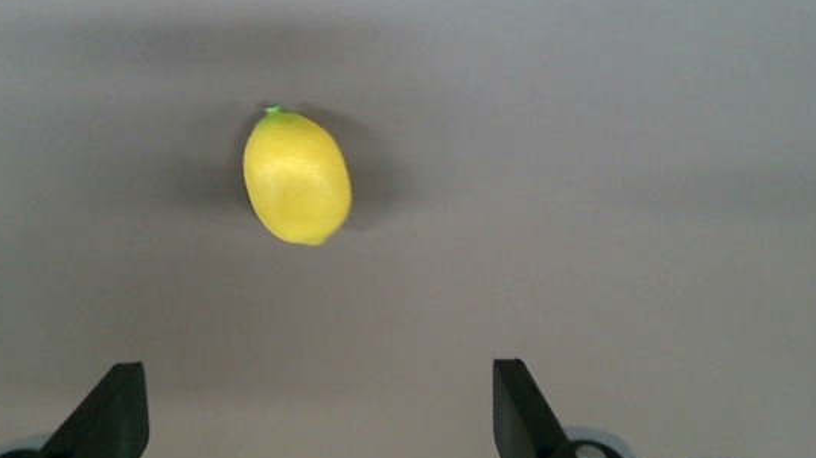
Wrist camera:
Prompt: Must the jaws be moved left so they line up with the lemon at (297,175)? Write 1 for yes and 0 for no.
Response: 1

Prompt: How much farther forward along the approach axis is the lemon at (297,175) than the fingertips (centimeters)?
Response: 19.2 cm along the approach axis.

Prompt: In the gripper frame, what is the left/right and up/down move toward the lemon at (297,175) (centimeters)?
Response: The gripper should go 2.5 cm left and 2.5 cm up.

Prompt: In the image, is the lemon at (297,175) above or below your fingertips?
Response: The lemon at (297,175) appears above the fingertips in the image.

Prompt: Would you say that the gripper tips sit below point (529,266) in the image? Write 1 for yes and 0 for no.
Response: 1.

